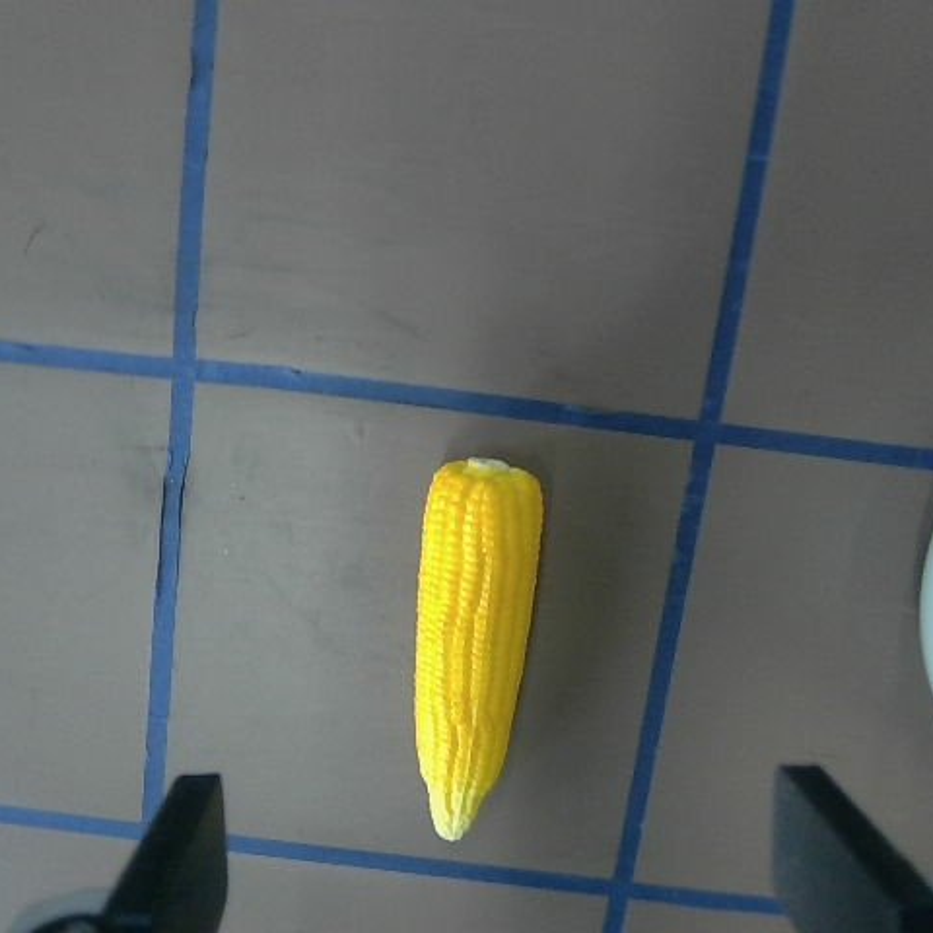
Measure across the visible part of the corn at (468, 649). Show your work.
Physical span ≈ 4.7 cm
Opposite edges: (416, 645), (522, 654)
Span in the image = √((522 − 416)² + (654 − 645)²) = 106 px
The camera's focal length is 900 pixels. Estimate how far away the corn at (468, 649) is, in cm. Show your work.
Depth = focal length × physical span / span in the image = 900 × 4.7 / 106 = 39.9 cm
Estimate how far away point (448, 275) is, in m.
0.40
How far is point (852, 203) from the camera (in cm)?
39.2
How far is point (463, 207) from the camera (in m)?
0.39
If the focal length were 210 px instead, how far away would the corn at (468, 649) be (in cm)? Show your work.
Depth = focal length × physical span / span in the image = 210 × 4.7 / 106 = 9.3 cm
